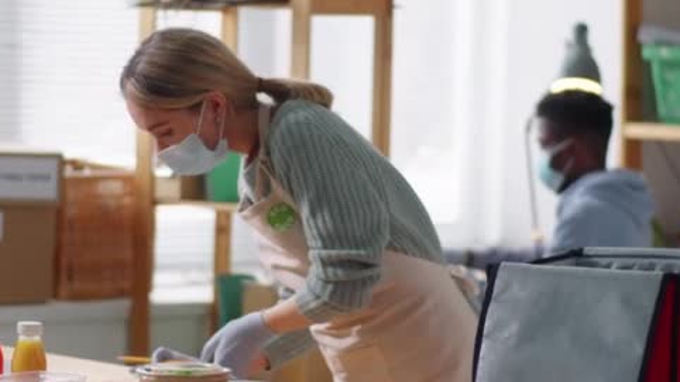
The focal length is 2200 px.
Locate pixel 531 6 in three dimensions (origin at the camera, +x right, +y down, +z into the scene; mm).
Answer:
(600, -580, 6897)

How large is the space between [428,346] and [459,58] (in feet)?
10.2

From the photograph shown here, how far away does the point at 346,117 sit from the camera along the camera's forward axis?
6.74 meters

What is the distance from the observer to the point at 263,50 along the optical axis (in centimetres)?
649

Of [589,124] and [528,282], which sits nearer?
[528,282]

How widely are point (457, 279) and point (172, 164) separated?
2.09ft

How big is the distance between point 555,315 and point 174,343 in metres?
3.44

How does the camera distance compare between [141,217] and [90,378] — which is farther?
[141,217]

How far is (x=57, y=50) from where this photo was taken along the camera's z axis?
19.8 feet

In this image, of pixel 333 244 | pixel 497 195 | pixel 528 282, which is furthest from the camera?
pixel 497 195

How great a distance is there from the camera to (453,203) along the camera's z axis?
6939 mm

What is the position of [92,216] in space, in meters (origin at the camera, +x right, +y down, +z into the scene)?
(-0.65, 0.07, 5.75)

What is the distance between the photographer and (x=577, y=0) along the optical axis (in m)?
6.89

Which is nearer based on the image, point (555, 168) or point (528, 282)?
point (528, 282)

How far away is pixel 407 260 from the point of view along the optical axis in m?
3.84

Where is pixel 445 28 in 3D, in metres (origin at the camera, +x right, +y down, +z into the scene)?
(0.33, -0.51, 6.88)

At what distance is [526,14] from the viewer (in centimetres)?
690

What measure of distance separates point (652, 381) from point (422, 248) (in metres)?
1.32

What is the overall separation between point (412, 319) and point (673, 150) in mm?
3352

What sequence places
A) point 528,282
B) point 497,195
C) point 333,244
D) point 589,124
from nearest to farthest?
point 528,282
point 333,244
point 589,124
point 497,195

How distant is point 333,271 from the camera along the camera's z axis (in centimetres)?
349

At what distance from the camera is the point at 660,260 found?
2973mm

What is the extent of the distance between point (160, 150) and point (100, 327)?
80.4 inches
